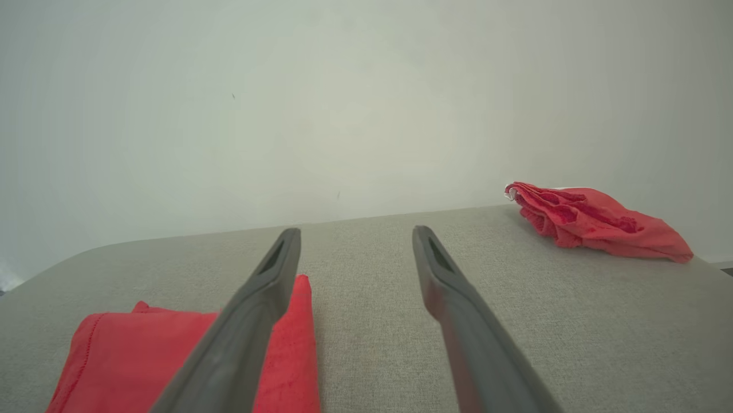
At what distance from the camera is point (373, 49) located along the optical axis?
1.795 feet

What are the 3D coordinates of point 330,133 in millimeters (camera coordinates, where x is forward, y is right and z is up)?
(617, -82, 209)

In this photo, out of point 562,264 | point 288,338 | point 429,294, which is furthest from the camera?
point 562,264

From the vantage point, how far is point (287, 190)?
0.677 meters

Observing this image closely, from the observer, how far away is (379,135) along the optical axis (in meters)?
0.611

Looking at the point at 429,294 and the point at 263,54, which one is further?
the point at 263,54

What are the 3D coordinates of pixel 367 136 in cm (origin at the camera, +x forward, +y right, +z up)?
(61.3, 0.0, 20.0)

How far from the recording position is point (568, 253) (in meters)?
0.326

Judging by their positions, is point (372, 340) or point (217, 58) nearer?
point (372, 340)

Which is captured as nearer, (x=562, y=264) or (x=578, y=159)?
(x=562, y=264)

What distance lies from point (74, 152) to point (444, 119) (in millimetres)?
912

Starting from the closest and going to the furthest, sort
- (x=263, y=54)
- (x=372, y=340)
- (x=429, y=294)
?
(x=429, y=294) < (x=372, y=340) < (x=263, y=54)

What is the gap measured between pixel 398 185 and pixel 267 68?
369 mm

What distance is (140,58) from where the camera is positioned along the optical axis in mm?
585

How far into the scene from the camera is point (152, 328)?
0.733 ft

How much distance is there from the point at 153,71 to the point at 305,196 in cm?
42.1

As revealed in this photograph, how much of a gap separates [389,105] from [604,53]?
42.3 centimetres

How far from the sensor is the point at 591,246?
0.316 m

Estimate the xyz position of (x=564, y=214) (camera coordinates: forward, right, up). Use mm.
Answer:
(321, 227, 17)

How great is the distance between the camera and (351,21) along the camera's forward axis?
1.744 feet

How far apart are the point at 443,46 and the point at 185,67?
1.759 feet

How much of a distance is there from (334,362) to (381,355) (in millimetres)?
39

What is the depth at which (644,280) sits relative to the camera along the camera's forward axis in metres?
0.276
